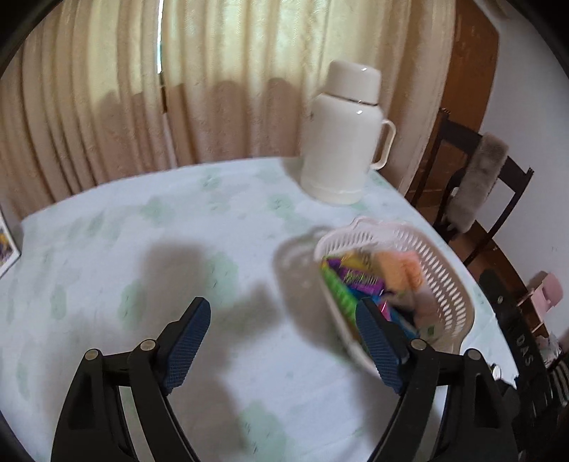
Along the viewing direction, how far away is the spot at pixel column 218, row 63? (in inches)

22.6

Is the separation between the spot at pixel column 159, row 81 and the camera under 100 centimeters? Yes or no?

yes

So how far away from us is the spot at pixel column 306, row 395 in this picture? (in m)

0.171

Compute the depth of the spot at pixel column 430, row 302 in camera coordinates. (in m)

0.193

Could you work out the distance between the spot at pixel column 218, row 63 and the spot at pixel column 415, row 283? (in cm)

87.4

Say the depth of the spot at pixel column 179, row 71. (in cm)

52.3

